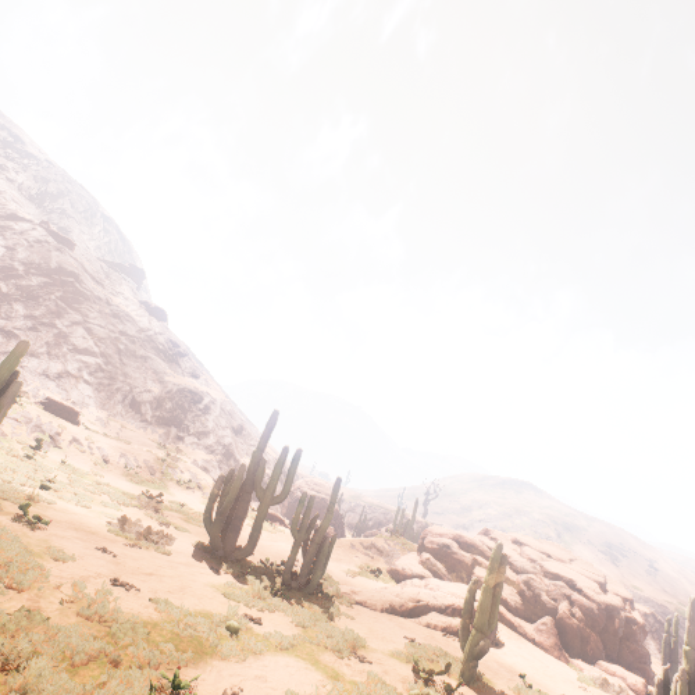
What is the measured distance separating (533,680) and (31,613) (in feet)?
49.2

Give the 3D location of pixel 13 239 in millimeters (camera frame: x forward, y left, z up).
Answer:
(50182, 37524, 12247)

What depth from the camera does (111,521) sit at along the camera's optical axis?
15.0m

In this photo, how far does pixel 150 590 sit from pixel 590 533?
8229 centimetres

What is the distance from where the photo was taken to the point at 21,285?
44.4m

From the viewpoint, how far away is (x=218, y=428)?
160 feet

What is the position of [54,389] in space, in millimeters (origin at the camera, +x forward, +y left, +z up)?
(37324, 23942, -3352)

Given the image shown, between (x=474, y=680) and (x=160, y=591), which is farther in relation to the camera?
(x=474, y=680)

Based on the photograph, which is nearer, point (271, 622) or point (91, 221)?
point (271, 622)

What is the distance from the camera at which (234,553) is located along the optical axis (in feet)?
55.3

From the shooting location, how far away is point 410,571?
2396 cm

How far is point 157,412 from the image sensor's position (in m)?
44.9

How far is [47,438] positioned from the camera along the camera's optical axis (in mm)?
23792

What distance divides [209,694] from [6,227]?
6194cm

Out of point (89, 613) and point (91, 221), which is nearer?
point (89, 613)

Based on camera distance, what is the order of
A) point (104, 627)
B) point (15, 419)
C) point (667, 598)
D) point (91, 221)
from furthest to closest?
1. point (91, 221)
2. point (667, 598)
3. point (15, 419)
4. point (104, 627)

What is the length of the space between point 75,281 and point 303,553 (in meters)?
46.8

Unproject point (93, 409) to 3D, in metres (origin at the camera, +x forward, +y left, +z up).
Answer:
(39.12, 21.73, -5.18)

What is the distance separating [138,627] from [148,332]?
52.1 meters

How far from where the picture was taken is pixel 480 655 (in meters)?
12.0

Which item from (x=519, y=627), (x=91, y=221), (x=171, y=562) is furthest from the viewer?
(x=91, y=221)

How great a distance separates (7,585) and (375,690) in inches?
271

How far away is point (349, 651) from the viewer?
1089 centimetres
